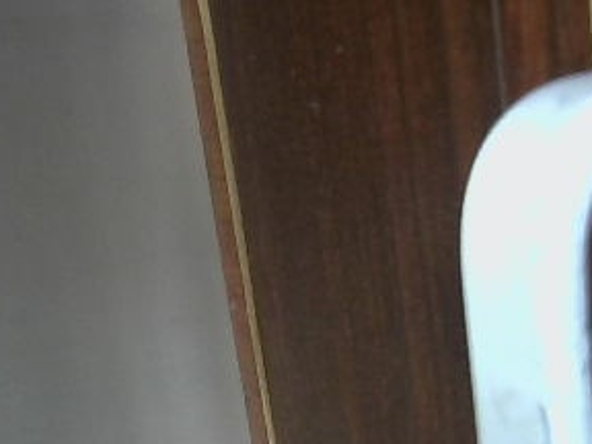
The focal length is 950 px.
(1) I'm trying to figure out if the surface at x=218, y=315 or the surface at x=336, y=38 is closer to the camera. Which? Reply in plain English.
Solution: The surface at x=336, y=38.
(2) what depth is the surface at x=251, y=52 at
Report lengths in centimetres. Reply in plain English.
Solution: I'd estimate 22.3 centimetres.
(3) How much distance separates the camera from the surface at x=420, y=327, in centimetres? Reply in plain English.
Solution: About 18.8 centimetres.
